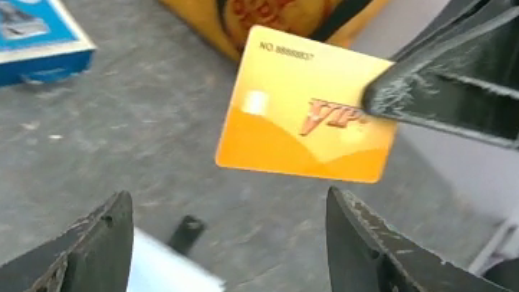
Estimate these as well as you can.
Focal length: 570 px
How wide is the yellow-orange credit card @ <295, 121> where the fingers would close on it, in cm?
=> My estimate is 5.2 centimeters.
How far away from the viewer does the yellow-orange credit card @ <295, 121> sit, in cm?
=> Somewhere near 22.0 centimeters.
